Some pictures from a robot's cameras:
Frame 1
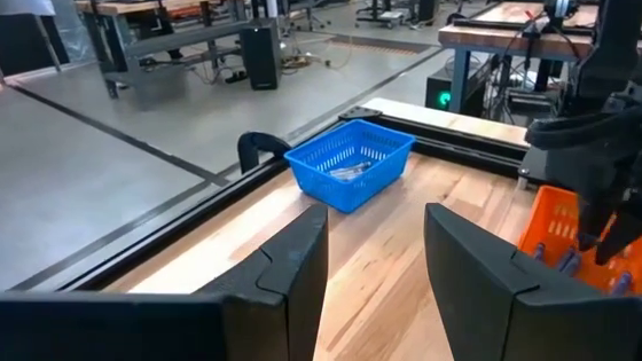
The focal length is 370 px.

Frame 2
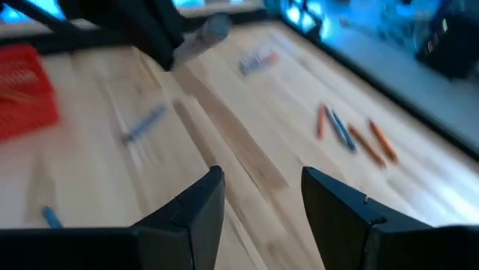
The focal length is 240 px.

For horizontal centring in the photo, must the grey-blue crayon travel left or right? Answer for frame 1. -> left
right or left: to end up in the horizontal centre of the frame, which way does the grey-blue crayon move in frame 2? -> right
